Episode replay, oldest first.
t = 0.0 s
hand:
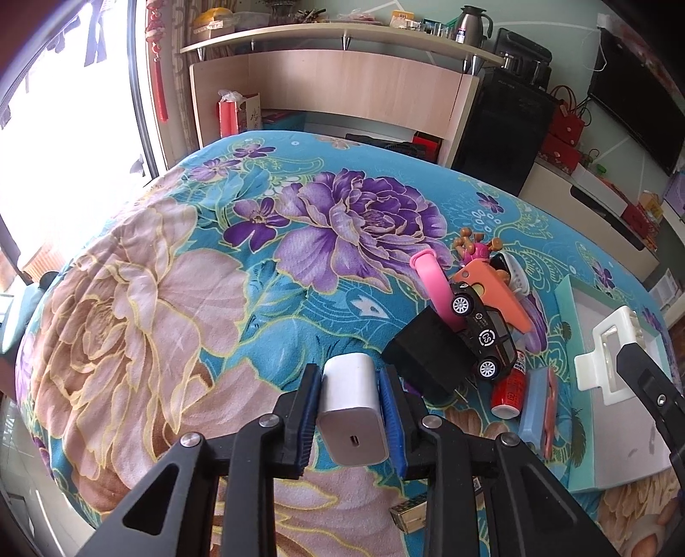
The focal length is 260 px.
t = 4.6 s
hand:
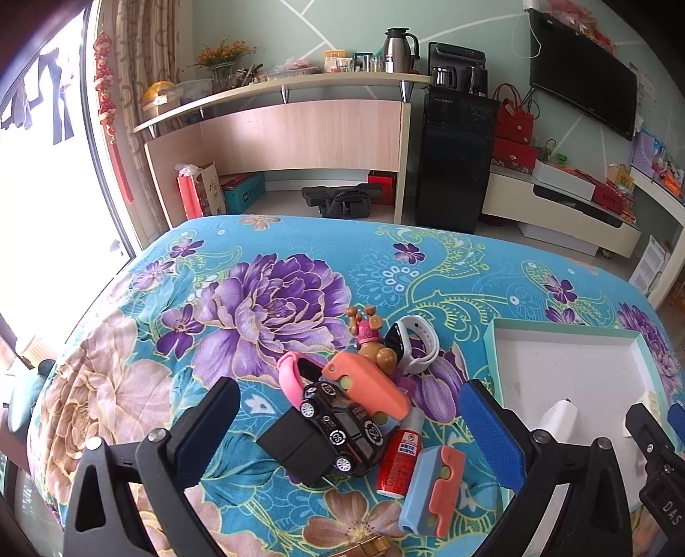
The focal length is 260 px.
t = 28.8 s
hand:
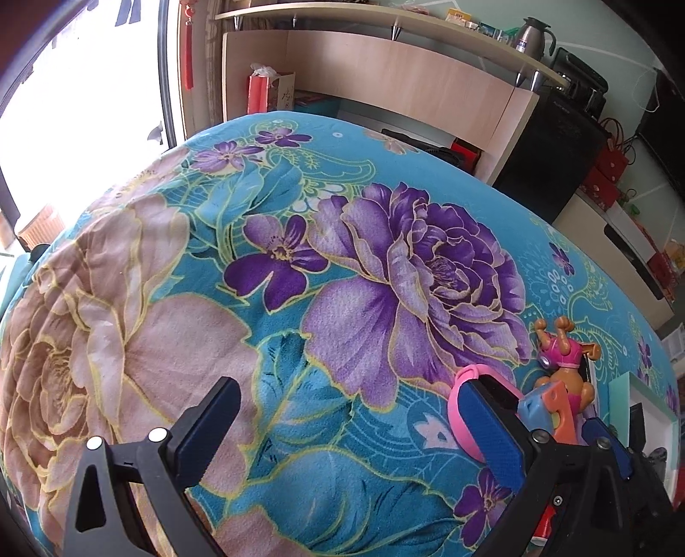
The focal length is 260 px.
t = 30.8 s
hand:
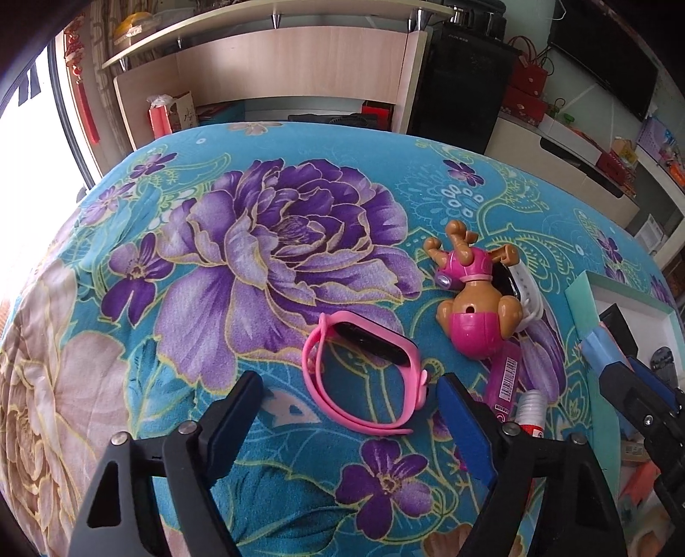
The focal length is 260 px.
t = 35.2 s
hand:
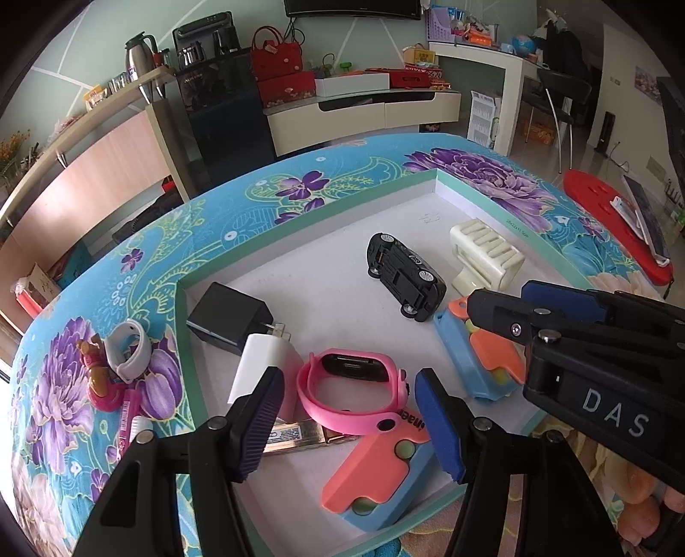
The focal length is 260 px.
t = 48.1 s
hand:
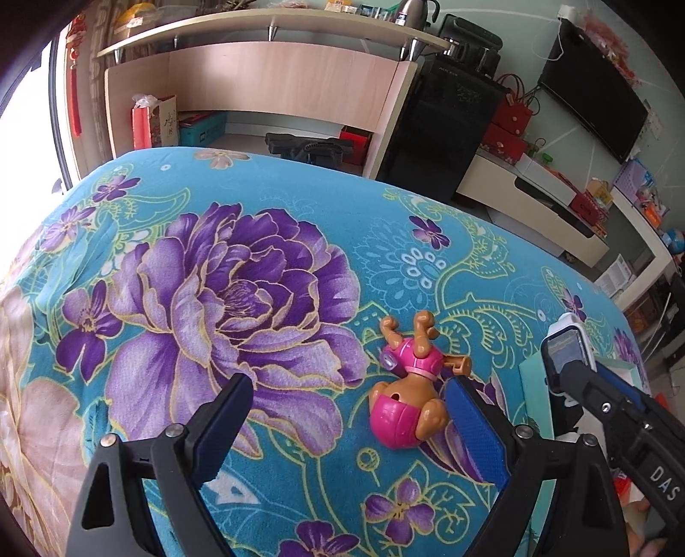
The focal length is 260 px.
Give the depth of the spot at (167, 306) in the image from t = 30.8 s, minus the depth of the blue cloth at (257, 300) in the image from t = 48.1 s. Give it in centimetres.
-3.3 centimeters.
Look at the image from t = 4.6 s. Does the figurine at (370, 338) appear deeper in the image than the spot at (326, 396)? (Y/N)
Y.
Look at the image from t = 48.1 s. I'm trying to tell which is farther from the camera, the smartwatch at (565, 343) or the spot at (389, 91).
The spot at (389, 91).
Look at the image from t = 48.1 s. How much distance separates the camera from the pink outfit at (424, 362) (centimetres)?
13.5 centimeters.
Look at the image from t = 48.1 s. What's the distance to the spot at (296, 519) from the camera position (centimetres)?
9.7 centimeters.
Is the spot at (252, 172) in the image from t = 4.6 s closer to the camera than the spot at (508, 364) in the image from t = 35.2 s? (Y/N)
N.
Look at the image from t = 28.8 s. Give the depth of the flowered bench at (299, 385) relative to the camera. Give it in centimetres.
12.7 centimeters.
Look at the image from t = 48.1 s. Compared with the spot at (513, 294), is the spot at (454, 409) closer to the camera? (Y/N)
Y.
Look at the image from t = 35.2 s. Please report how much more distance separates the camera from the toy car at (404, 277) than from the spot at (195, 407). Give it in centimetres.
3.9 centimeters.
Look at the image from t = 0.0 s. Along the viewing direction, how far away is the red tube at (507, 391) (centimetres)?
15.1 centimeters.
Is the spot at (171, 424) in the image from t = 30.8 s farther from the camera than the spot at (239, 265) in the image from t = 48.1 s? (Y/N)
N.
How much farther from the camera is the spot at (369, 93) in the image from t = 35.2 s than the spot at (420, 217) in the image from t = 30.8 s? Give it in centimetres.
88.2 centimeters.
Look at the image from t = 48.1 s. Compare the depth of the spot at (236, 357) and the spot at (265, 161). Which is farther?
The spot at (265, 161).
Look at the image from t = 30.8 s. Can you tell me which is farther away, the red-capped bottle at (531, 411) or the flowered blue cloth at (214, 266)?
The flowered blue cloth.
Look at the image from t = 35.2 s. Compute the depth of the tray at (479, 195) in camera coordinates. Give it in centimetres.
22.4 centimeters.
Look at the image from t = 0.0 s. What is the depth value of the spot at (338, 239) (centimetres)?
24.0 centimeters.
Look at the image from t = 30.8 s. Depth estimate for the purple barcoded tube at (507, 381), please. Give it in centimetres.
12.1 centimeters.
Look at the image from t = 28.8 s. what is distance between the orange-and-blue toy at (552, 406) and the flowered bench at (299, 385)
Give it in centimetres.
14.1 centimeters.
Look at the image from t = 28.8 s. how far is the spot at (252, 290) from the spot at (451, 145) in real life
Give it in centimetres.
137.7 centimeters.
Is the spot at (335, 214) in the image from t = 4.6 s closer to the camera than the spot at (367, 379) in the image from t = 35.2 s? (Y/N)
N.
